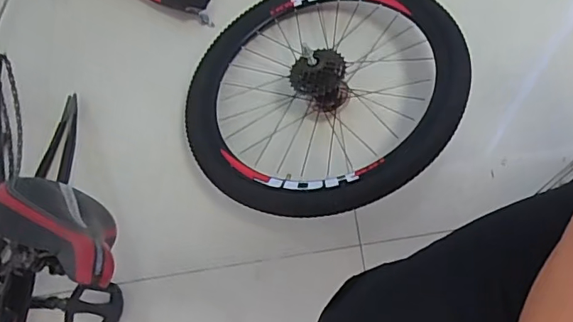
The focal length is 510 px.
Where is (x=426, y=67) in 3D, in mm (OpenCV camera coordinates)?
(242, -162, 863)

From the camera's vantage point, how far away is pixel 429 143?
0.793 m

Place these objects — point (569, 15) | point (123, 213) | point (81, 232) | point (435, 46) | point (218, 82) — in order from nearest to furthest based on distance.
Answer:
point (81, 232)
point (435, 46)
point (218, 82)
point (123, 213)
point (569, 15)

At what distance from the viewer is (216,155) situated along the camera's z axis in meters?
0.896

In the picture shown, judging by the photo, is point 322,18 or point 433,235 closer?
point 433,235

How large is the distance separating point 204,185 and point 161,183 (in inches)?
4.33

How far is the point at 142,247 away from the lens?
3.540 ft

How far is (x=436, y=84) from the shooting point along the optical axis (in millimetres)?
840

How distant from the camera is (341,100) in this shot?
94.0 centimetres

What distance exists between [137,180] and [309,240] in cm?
38.6

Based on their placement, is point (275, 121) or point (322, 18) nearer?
point (275, 121)

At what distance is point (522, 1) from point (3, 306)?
5.045ft

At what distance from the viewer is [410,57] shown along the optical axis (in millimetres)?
885

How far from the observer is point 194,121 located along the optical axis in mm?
948

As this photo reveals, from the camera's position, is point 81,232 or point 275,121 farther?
point 275,121

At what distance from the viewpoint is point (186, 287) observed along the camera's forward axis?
0.970m

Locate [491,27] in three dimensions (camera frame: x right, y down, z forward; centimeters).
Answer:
(67.6, -44.1, 162.0)

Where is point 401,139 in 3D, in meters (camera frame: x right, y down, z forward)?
(0.186, -0.035, 0.813)

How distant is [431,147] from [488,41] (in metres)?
1.064

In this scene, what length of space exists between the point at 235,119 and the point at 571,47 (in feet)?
3.079

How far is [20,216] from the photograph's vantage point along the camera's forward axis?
655 millimetres

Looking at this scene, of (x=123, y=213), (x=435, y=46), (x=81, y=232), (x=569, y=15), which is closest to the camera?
(x=81, y=232)

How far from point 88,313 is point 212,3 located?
2.023 ft
